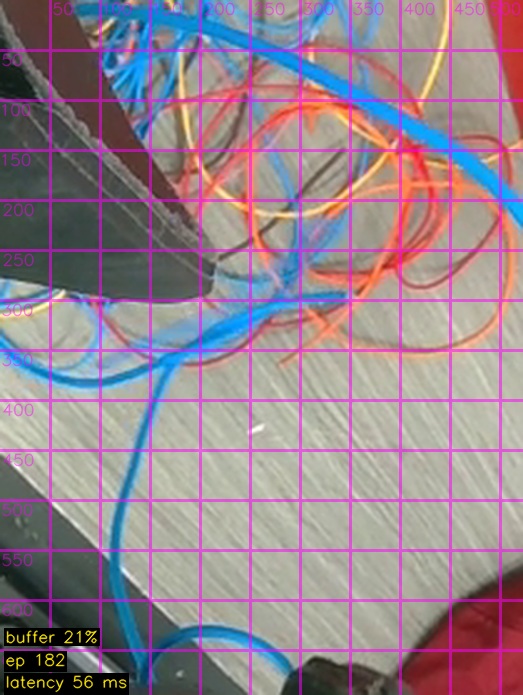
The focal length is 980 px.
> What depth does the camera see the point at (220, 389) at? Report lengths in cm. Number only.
45.1
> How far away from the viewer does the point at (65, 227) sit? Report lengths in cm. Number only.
11.6
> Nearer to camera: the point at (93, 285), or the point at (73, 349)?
point at (93, 285)
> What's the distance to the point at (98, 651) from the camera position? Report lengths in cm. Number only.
50.0
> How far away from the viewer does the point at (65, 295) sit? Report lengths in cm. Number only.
41.1
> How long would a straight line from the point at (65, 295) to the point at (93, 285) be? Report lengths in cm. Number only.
27.2
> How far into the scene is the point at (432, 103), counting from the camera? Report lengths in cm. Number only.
42.3
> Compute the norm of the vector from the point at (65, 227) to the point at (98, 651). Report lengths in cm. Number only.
42.6
